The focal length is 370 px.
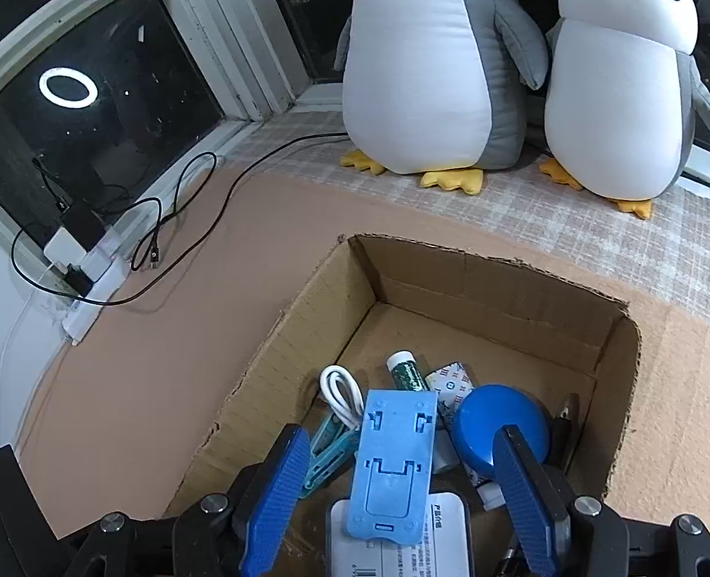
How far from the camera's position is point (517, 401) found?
164 millimetres

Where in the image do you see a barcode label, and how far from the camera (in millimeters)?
(400, 574), 127 millimeters

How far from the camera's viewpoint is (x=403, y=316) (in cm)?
24.0

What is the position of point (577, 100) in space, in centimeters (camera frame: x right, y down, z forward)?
(15.3, -14.3, 20.8)

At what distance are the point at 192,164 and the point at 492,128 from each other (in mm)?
449

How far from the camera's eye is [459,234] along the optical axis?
27.9cm

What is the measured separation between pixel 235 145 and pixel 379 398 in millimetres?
508

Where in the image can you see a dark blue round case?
[496, 424]

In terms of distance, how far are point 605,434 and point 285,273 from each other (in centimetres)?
26.3

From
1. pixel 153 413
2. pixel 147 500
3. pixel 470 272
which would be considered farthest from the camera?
pixel 153 413

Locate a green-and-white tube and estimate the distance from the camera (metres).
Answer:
[403, 369], 0.198 metres

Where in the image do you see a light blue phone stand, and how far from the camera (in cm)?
(395, 466), 15.8 cm

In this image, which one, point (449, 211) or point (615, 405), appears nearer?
point (615, 405)

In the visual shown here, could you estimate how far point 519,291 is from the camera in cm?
17.5

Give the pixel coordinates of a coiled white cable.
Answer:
(341,393)

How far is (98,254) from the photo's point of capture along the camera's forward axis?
0.40 m

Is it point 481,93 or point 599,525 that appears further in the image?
point 481,93

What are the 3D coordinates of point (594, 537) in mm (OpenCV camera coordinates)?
(47, 49, 50)

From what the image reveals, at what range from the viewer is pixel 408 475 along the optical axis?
153mm

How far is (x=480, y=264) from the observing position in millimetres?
179

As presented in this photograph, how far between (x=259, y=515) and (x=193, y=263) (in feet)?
1.16

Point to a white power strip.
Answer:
(98,293)

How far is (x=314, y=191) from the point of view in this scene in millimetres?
375
